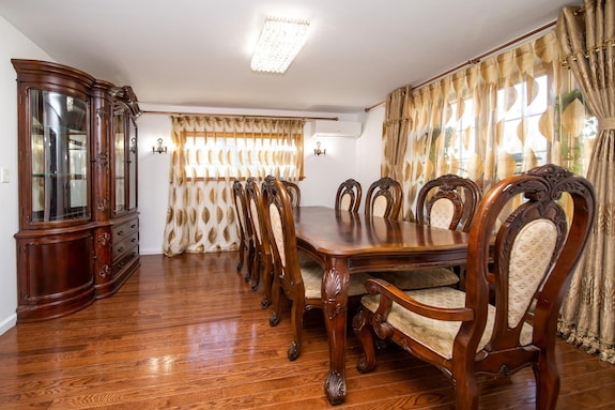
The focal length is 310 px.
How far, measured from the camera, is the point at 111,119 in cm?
302

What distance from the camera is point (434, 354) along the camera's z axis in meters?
1.19

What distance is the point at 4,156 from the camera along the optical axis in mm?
2239

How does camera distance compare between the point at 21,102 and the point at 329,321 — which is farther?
the point at 21,102

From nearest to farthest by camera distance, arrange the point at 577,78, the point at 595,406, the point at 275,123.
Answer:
the point at 595,406, the point at 577,78, the point at 275,123

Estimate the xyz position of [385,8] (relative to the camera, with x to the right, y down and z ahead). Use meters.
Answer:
(0.54, -1.35, 2.05)

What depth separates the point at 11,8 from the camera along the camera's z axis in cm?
212

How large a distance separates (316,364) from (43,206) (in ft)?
7.97

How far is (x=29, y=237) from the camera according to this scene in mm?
2390

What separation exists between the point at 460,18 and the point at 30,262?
371cm

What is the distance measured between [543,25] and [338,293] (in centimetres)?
257

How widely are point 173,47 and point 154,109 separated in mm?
2270

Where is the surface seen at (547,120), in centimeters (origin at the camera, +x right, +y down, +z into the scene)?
(184, -65, 226)

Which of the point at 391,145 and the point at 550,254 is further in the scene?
the point at 391,145

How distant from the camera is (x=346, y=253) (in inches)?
56.3

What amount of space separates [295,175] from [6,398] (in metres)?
4.02

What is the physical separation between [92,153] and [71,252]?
89cm

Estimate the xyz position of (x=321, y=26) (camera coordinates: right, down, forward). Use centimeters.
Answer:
(11, -136, 230)

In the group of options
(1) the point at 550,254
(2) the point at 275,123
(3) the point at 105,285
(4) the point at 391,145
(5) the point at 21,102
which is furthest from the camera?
(2) the point at 275,123

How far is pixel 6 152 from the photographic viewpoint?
7.41 feet

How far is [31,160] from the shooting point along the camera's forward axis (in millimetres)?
2415

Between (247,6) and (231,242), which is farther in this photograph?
(231,242)

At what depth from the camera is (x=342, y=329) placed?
1507 millimetres
